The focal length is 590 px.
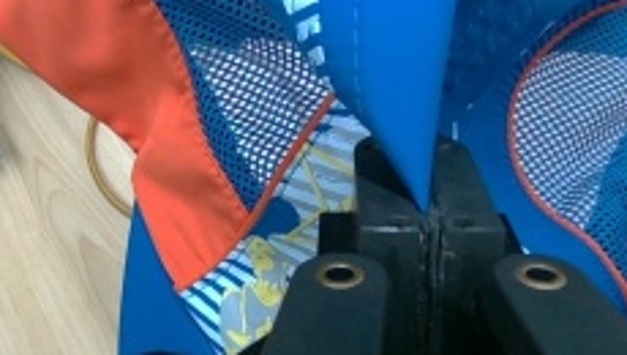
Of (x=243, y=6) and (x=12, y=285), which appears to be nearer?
(x=243, y=6)

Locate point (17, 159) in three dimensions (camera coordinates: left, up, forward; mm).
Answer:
(209, 13, 437)

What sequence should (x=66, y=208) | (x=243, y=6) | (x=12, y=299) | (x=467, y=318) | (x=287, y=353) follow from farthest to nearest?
(x=66, y=208) → (x=12, y=299) → (x=243, y=6) → (x=467, y=318) → (x=287, y=353)

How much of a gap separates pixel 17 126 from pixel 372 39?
0.42 metres

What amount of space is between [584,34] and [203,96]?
0.08 m

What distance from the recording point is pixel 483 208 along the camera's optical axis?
0.272ft

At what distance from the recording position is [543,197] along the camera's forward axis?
12.4 centimetres

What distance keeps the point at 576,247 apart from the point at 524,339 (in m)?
0.07

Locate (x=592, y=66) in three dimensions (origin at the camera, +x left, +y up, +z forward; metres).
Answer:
(-0.060, 0.024, 0.122)

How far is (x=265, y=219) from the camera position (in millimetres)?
131

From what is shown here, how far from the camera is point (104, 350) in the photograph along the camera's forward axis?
14.90 inches

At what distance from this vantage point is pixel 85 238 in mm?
409

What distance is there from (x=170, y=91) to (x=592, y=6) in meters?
0.09

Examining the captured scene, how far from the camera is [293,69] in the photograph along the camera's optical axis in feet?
0.41

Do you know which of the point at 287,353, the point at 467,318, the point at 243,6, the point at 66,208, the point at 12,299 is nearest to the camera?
the point at 287,353

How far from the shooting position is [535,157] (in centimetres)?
12.4

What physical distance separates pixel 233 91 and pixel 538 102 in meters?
0.07

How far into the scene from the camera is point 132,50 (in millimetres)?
135

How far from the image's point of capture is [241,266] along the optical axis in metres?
0.13

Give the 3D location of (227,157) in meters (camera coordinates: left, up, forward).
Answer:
(0.018, 0.005, 0.132)

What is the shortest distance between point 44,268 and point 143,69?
1.008 feet

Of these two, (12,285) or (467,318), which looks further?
(12,285)

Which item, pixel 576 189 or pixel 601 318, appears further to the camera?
pixel 576 189
